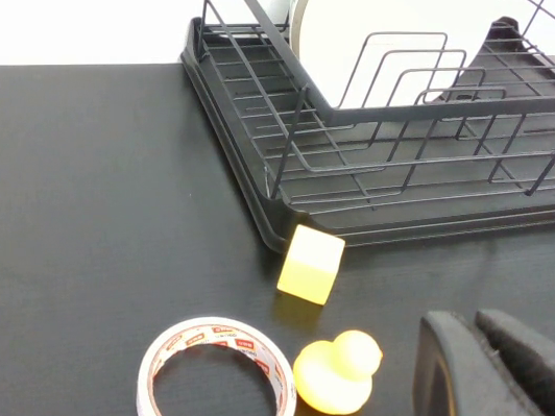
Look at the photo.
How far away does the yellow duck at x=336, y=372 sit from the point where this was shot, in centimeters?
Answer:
approx. 38.6 centimeters
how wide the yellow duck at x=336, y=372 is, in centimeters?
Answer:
approx. 5.3 centimeters
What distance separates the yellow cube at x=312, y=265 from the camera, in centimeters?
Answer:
approx. 44.0 centimeters
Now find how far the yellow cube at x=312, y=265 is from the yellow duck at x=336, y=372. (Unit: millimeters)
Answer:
approx. 81 millimeters
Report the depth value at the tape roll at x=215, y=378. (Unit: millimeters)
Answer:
approx. 401 millimeters
